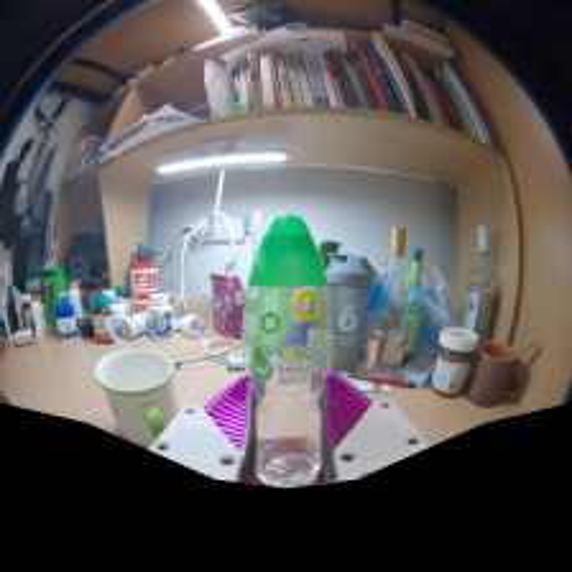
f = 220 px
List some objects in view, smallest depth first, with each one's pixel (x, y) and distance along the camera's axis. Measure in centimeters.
- white mug: [136, 384]; 21.2 cm
- gray shaker bottle: [351, 279]; 36.3 cm
- white light tube: [236, 159]; 39.4 cm

